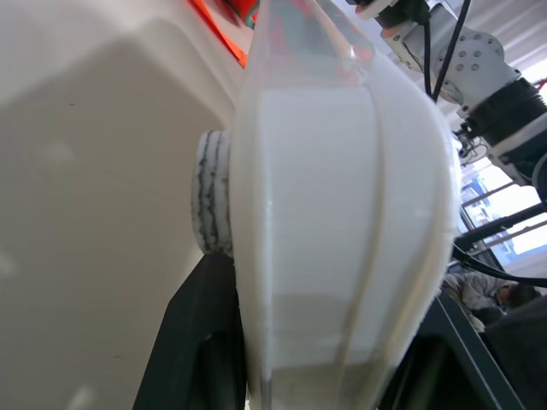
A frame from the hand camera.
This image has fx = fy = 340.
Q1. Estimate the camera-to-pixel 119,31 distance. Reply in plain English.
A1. I'd say 172 mm.

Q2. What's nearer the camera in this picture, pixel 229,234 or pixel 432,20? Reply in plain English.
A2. Pixel 229,234 sits closer.

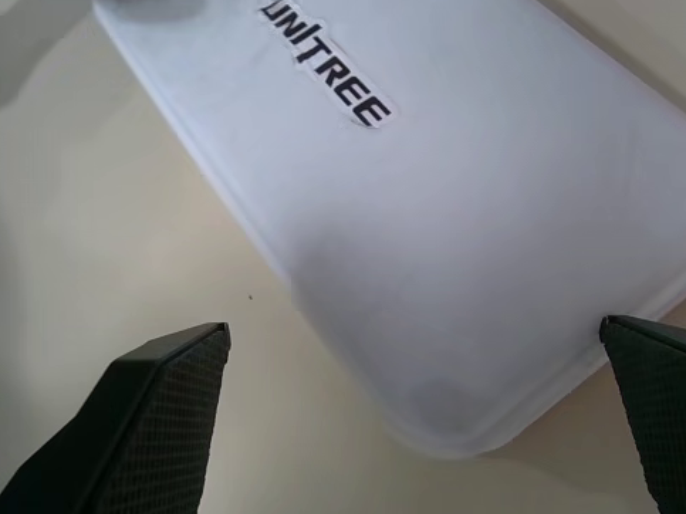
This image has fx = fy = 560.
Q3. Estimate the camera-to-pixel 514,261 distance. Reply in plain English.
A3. I'd say 103 mm.

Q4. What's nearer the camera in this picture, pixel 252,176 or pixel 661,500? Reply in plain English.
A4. Pixel 661,500 sits closer.

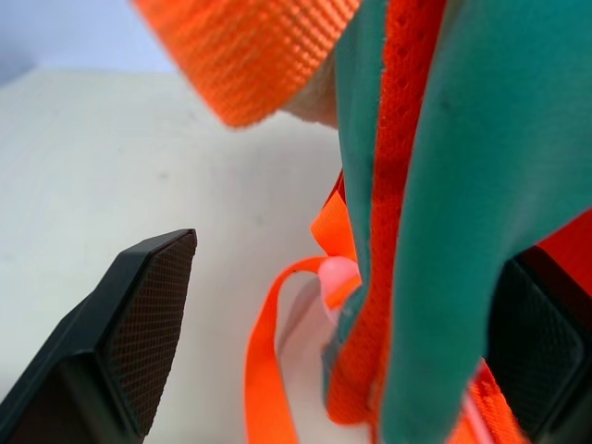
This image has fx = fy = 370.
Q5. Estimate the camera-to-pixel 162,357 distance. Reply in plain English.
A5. I'd say 77 mm.

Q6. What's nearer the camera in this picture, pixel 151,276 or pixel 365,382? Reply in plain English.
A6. Pixel 151,276 sits closer.

